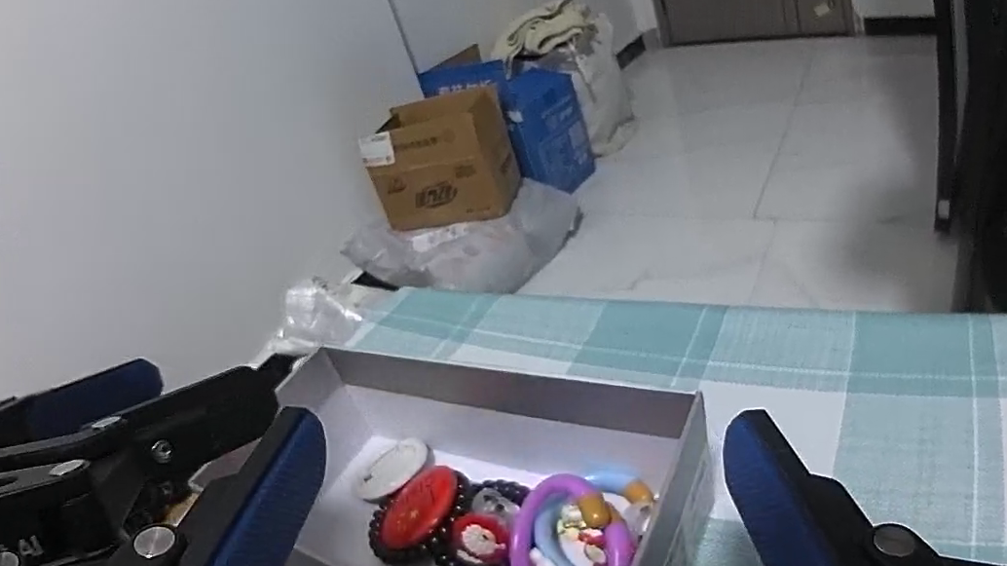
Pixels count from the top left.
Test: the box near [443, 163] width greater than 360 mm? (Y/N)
N
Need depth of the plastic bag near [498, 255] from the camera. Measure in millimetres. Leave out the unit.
1103
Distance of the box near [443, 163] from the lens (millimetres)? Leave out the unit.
1122
